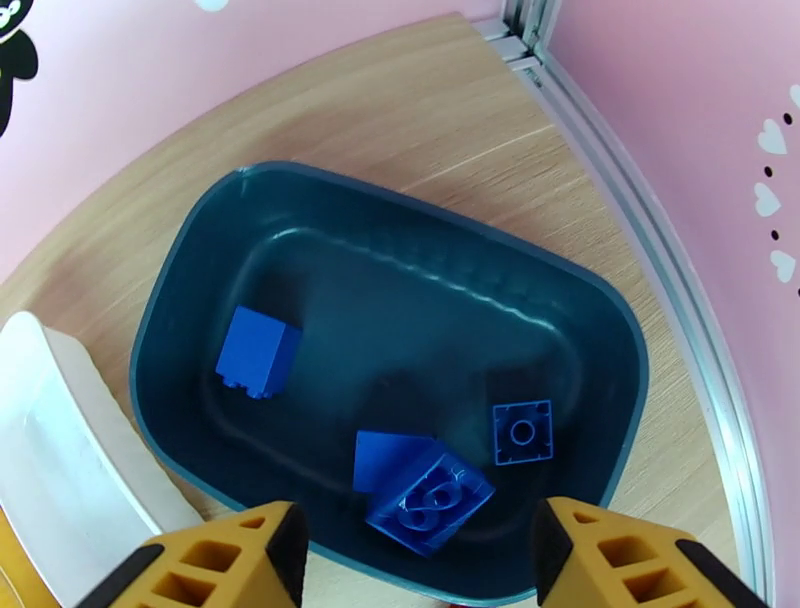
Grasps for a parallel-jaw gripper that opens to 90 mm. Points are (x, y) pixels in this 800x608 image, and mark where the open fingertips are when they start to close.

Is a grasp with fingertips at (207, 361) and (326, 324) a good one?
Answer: No

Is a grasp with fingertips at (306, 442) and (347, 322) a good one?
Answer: No

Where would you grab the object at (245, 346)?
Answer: [[249, 296], [282, 415]]

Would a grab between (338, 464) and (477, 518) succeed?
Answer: Yes

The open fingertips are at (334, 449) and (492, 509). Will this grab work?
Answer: Yes

